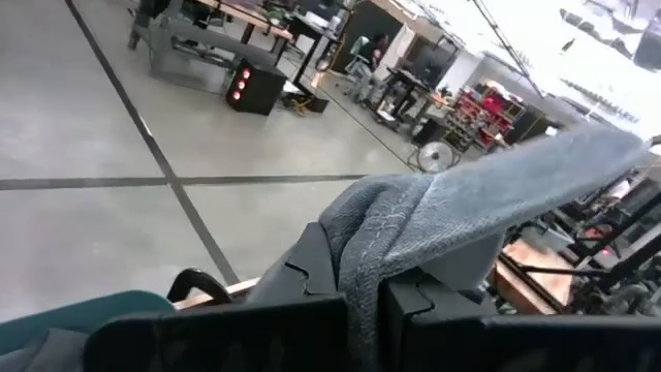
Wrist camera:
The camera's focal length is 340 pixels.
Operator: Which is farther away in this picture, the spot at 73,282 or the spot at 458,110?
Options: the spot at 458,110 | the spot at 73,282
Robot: the spot at 458,110
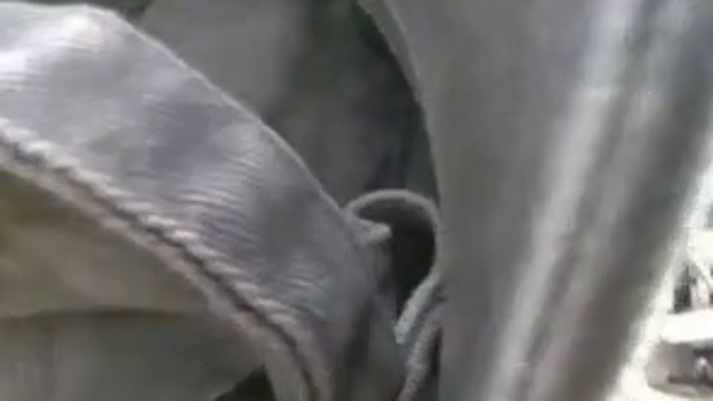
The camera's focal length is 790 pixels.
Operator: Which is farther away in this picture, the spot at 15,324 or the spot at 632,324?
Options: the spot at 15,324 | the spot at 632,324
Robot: the spot at 15,324
